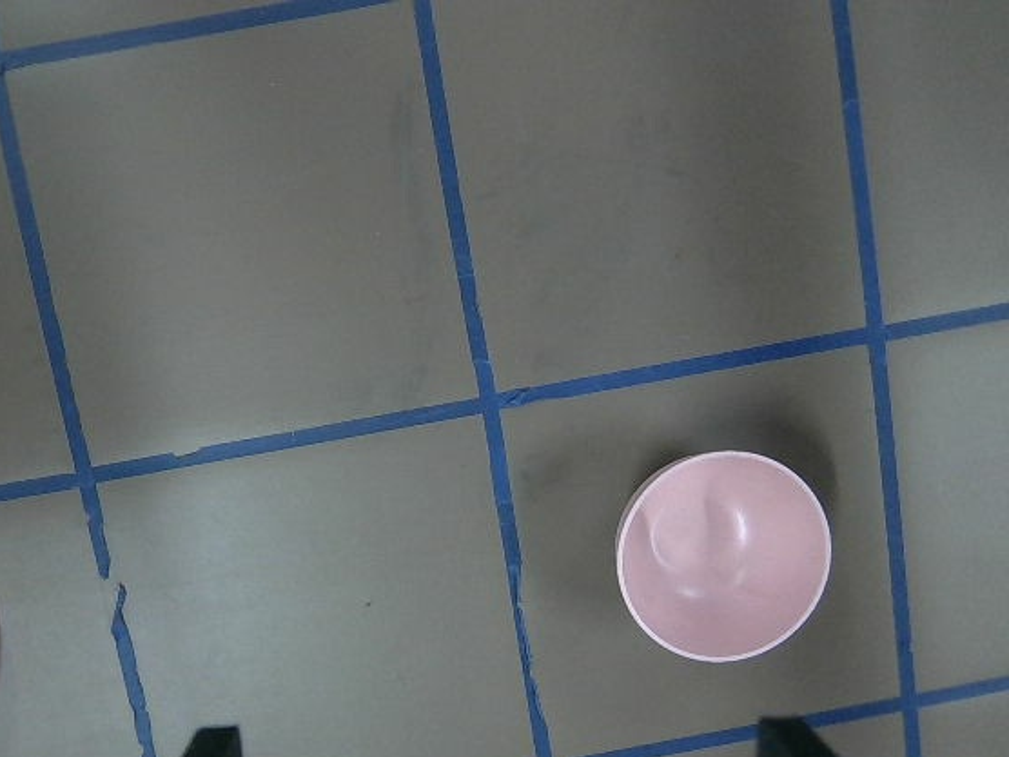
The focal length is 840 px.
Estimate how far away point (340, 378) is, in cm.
50.0
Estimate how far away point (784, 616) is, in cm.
49.2
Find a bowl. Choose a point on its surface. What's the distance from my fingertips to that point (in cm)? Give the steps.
Where the fingertips would meet: pixel (494, 742), depth ≈ 16.0 cm
Bowl: pixel (724, 536), depth ≈ 51.8 cm
Forward = object depth − fingertip depth = 51.8 − 16.0 = 35.8 cm
Right of the fingertips ≈ 16.9 cm
Down from the fingertips ≈ 0.2 cm
Distance = √(forward² + right² + down²) = √(35.8² + 16.9² + 0.2²) = 39.6 cm
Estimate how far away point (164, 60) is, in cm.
47.1
